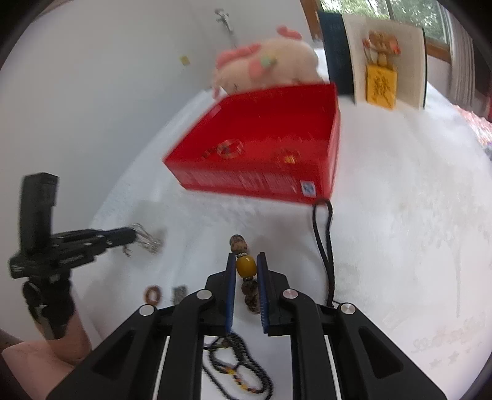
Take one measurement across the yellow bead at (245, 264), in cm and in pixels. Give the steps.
Real size ~ 1.4 cm
Opposite edges: (243, 255), (248, 277)
Apparent size = sqrt((248 - 243)**2 + (277 - 255)**2) = 23 px
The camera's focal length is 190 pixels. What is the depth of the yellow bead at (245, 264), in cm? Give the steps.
Depth = focal length * real size / apparent size = 190 * 1.4 / 23 = 11.6 cm
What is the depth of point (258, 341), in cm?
14.9
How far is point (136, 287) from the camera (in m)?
0.239
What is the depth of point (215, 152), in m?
0.358
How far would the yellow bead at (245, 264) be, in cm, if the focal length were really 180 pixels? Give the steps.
Depth = focal length * real size / apparent size = 180 * 1.4 / 23 = 11.0 cm
